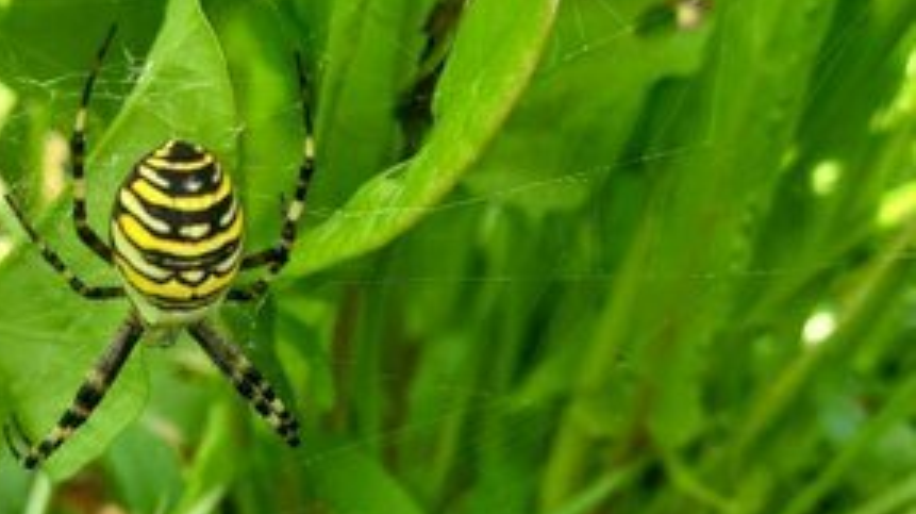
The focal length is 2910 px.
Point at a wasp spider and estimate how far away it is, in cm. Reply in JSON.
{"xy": [170, 266], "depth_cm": 24.2}
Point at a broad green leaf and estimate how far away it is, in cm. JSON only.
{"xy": [33, 301], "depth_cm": 23.2}
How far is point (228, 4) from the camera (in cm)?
24.4
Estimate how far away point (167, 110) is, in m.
0.224
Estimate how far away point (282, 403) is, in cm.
25.1
